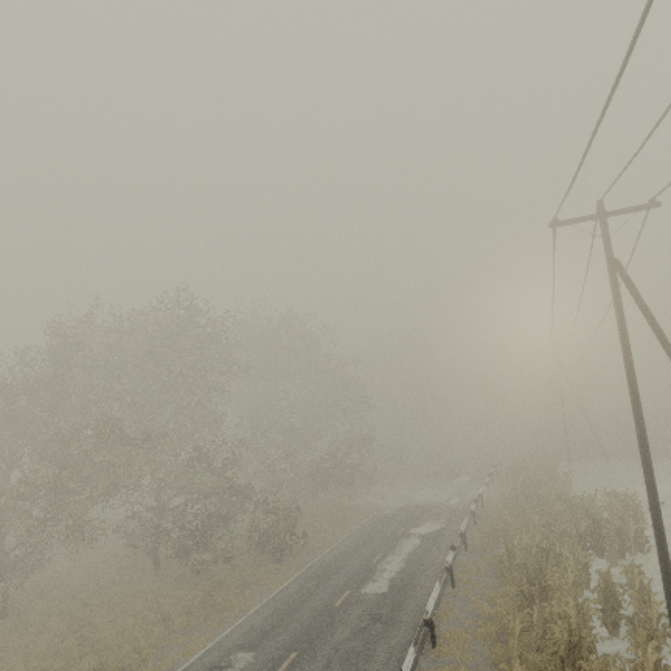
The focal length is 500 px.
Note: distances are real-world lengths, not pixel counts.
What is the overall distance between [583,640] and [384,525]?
20.1 metres

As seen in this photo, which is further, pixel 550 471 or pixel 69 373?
pixel 550 471

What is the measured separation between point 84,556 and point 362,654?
27132 mm

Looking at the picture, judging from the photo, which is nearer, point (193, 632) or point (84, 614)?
point (193, 632)

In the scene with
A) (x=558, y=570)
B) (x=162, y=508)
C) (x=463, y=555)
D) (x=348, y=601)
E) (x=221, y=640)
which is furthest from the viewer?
(x=162, y=508)

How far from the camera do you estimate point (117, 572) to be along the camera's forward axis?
3034 centimetres

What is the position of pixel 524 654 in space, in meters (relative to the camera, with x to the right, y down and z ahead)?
(5.20, 8.75, 13.02)

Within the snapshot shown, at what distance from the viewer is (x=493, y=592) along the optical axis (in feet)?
57.1

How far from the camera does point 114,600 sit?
24.9 meters

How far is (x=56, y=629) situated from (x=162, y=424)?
38.0 ft

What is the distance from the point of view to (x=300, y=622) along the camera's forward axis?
1798 cm

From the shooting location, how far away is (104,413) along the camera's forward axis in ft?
80.0

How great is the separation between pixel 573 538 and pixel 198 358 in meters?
19.8

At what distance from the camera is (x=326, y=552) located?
90.2 feet

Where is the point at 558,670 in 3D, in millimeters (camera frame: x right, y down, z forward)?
(5438, 8139, 11456)

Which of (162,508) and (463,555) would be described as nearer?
(463,555)

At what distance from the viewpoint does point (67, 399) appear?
27.4m

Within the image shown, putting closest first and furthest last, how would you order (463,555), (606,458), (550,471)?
(463,555)
(550,471)
(606,458)

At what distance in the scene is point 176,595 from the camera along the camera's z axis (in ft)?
79.6
